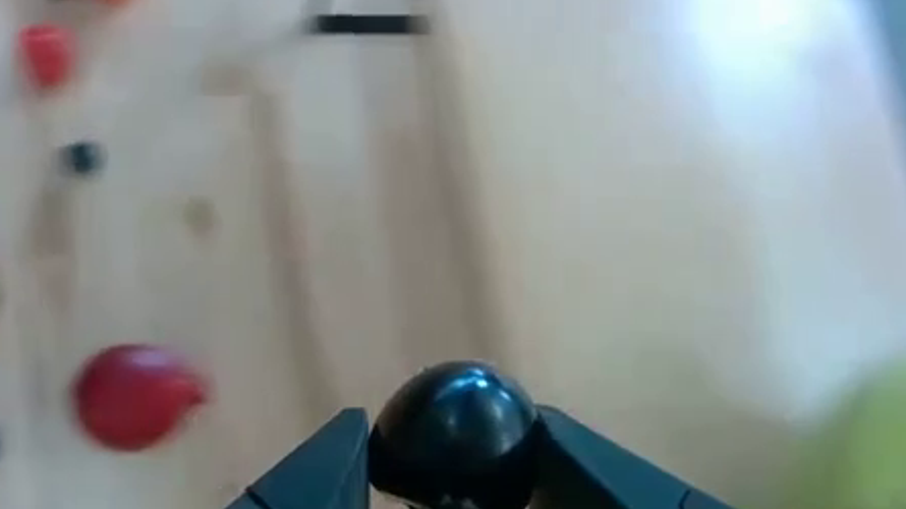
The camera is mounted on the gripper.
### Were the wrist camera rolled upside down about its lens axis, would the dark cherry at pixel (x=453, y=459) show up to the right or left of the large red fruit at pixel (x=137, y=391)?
Left

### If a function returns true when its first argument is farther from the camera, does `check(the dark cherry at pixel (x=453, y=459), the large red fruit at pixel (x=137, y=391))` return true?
No

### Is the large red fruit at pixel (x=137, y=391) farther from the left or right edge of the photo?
Right

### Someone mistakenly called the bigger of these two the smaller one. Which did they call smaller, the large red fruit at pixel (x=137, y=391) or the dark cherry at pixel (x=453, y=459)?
The large red fruit

